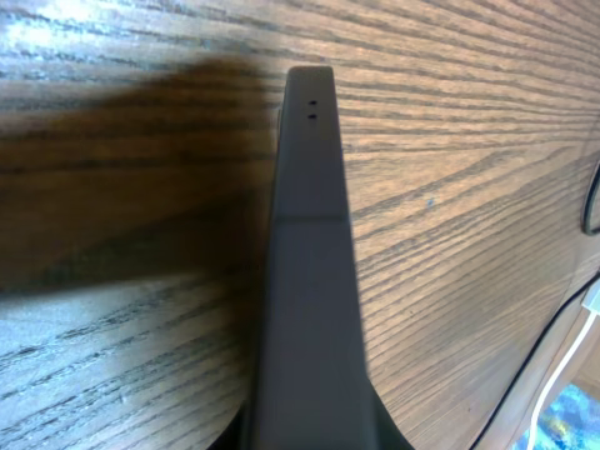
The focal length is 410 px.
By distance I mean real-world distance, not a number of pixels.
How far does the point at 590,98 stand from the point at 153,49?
0.735ft

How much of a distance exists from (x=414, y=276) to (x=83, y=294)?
0.125m

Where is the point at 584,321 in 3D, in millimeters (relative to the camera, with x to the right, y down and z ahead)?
(377, 128, 515)

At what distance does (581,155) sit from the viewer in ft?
0.770

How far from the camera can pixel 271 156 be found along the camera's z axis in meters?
0.096

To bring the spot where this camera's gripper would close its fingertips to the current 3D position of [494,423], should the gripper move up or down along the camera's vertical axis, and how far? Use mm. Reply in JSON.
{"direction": "down", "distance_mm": 193}

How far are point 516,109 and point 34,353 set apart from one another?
176mm

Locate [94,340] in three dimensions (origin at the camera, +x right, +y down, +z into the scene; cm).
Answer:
(-4.4, 2.5, 8.9)

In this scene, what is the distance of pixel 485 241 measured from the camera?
20.0 centimetres

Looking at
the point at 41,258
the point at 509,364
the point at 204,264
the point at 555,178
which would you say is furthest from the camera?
the point at 509,364

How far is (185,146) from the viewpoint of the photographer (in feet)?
0.271

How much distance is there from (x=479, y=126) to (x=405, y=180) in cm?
4.1

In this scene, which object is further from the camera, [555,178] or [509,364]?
[509,364]

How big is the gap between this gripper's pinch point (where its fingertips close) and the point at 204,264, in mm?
36

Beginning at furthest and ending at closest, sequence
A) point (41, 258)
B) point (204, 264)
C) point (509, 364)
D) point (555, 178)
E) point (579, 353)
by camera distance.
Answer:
point (579, 353) > point (509, 364) > point (555, 178) > point (204, 264) > point (41, 258)

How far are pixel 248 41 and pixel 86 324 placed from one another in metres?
0.067

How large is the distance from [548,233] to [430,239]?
0.149 m

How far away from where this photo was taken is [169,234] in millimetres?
89

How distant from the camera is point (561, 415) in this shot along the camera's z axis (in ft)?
2.927

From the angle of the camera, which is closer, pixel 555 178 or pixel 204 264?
pixel 204 264

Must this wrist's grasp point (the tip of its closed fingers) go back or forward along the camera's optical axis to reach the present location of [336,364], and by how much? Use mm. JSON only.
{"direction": "back", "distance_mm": 47}

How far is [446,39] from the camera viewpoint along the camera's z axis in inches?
4.55

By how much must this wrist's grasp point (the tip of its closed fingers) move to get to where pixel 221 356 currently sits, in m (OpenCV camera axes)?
(-0.026, 0.004, 0.022)

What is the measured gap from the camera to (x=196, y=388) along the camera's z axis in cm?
11.6

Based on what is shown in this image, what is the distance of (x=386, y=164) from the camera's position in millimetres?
124

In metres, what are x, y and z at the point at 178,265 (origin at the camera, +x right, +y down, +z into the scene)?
(-0.028, 0.009, 0.094)
